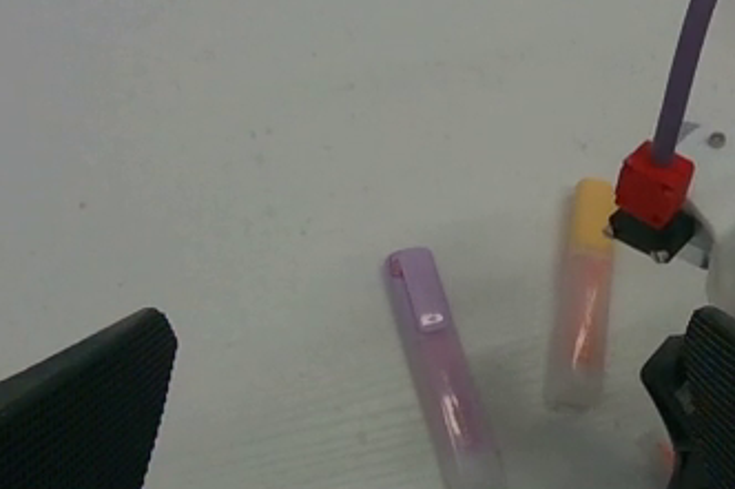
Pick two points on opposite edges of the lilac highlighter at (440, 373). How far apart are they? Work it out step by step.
Real size ≈ 2.5 cm
Edge pixels: (414, 382), (467, 366)
Size in the image = √((467 - 414)² + (382 - 366)²) = 55 px
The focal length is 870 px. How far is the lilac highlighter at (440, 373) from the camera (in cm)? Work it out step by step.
Depth = focal length · real size / size in the image = 870 · 2.5 / 55 = 39.5 cm
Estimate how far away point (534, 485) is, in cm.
38.6
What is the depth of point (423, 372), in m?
0.390
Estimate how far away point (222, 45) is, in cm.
45.3
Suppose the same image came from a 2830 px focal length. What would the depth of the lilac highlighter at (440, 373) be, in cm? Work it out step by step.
Depth = focal length · real size / size in the image = 2830 · 2.5 / 55 = 128.6 cm
